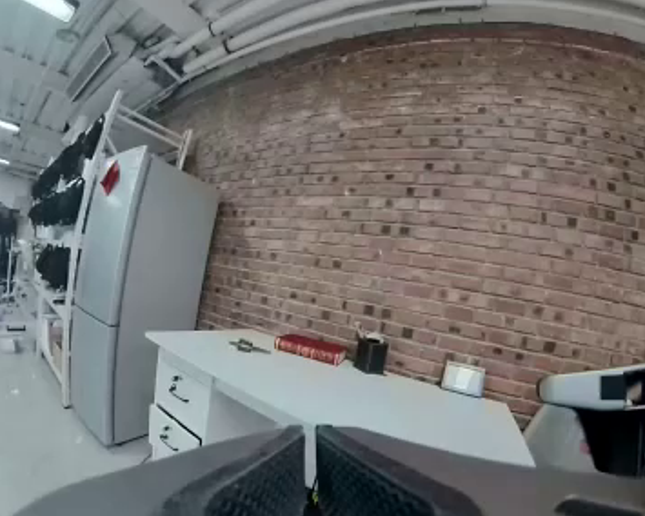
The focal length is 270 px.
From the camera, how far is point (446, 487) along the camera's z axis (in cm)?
5.3

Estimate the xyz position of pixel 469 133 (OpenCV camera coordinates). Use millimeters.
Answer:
(625, -541, 1078)

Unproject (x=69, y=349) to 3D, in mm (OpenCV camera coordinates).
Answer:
(-1492, 500, 1186)

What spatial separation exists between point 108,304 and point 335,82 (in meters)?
1.627

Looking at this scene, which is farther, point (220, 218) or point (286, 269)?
point (220, 218)

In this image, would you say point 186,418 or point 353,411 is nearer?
point 353,411

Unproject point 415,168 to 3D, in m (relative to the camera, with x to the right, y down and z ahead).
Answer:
(0.399, -0.393, 1.157)

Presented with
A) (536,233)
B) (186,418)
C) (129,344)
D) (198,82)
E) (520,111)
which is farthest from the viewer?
(198,82)

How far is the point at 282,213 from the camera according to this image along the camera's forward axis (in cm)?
142.3

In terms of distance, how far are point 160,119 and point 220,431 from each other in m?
2.798

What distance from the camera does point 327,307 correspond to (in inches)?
47.62

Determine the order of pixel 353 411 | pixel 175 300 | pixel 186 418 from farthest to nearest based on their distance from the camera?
pixel 175 300 > pixel 186 418 > pixel 353 411

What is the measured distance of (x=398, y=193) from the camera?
3.833 feet

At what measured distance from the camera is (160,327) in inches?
49.27

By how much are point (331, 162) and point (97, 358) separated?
1502mm

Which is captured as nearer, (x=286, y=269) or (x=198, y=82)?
(x=286, y=269)

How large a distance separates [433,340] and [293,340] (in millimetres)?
555

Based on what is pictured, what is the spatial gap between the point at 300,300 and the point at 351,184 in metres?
0.595

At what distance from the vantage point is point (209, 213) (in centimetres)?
150.3

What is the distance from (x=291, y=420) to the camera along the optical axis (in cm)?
52.1

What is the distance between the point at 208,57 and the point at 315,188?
1.376 meters

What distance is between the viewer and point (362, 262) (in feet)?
3.878

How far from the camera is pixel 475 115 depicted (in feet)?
3.543
